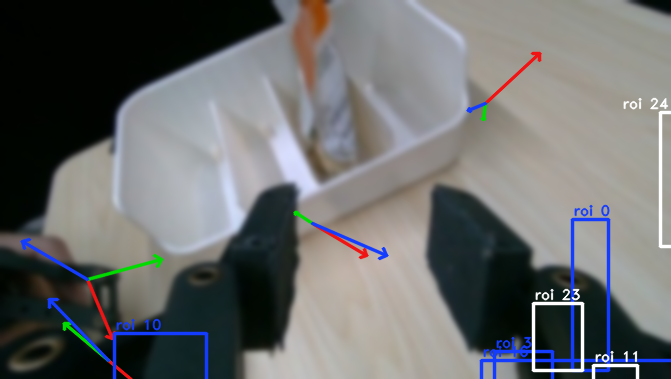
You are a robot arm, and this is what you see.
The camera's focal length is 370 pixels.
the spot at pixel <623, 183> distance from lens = 9.5in
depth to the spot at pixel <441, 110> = 11.3in
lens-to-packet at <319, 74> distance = 9.5in
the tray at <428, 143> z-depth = 9.6in
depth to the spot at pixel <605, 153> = 10.1in
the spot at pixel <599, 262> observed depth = 8.4in
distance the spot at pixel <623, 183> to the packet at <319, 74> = 8.1in
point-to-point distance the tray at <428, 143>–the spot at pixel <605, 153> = 4.9in
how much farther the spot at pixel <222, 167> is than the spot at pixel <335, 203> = 3.6in
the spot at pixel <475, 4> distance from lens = 16.2in
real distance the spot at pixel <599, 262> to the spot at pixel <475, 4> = 12.4in
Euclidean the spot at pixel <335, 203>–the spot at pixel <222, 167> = 5.6in
